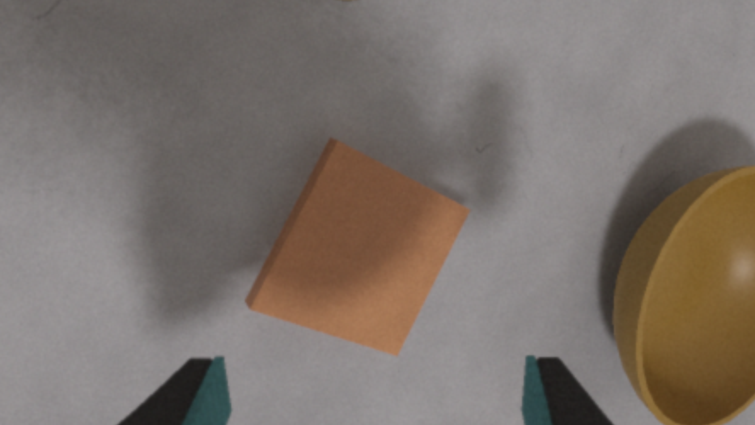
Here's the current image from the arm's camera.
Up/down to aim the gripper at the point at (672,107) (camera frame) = Up.
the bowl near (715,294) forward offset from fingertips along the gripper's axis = 129 mm.
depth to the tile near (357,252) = 180 mm.
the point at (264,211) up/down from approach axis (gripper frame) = 16 mm up.
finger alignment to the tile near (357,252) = 10 mm left / 0 mm up.
